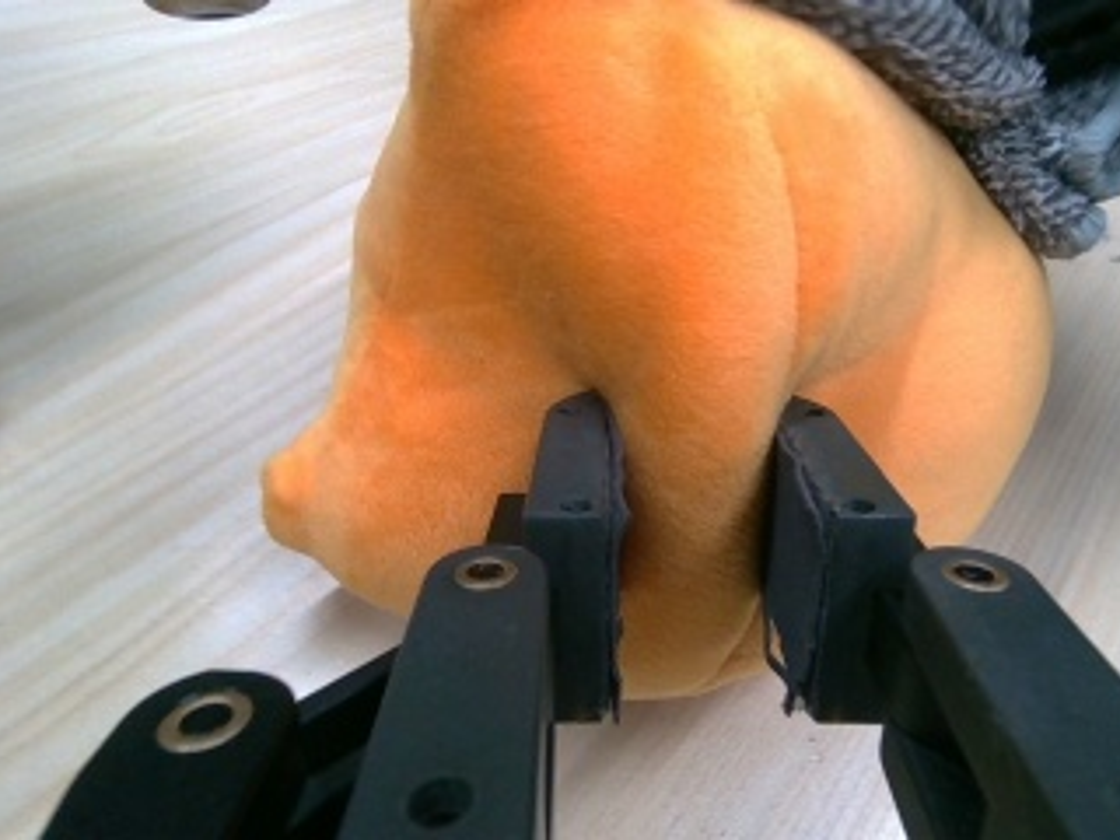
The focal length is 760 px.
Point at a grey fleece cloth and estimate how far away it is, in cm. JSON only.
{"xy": [1058, 145], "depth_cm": 13.2}
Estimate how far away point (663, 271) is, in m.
0.09
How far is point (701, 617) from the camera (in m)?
0.10
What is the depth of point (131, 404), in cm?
17.9
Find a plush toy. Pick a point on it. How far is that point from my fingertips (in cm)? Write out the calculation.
Where the fingertips would meet: pixel (684, 470), depth ~ 11.4 cm
Plush toy: pixel (687, 225), depth ~ 8.7 cm
Forward = object depth - fingertip depth = 8.7 - 11.4 = -2.7 cm
Right of the fingertips ~ -0.2 cm
Down from the fingertips ~ -3.0 cm
Straight-line distance = sqrt(forward**2 + right**2 + down**2) = sqrt((-2.7)**2 + (-0.2)**2 + (-3.0)**2) = 4.0 cm
